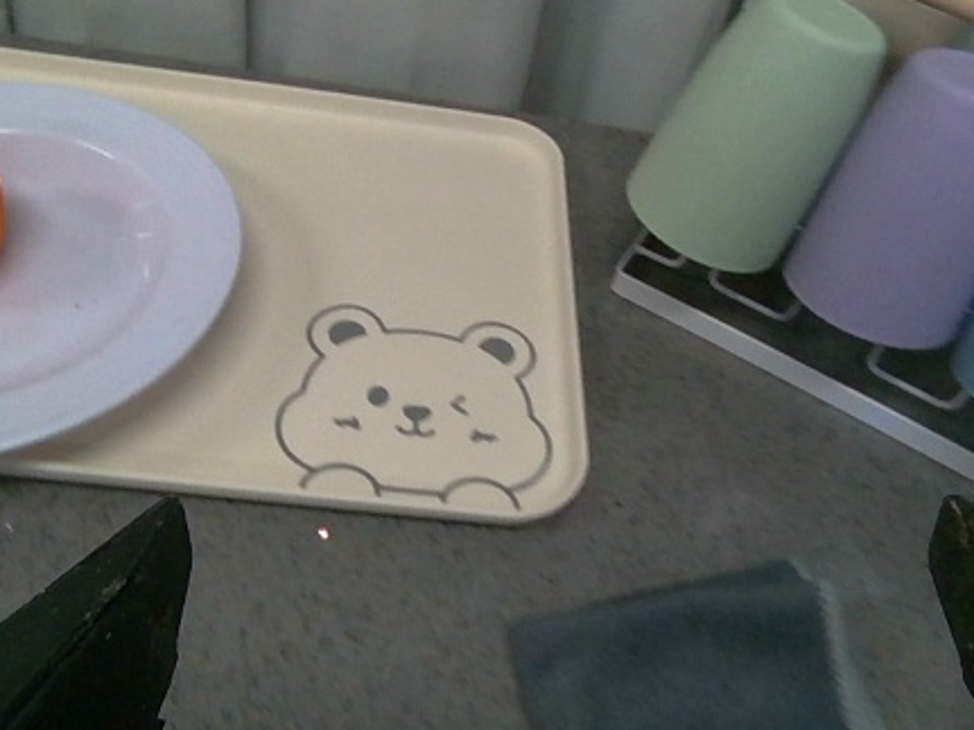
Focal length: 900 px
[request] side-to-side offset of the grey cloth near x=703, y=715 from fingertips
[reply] Right by 72 millimeters.
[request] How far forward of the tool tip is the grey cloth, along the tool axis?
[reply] About 119 millimeters.
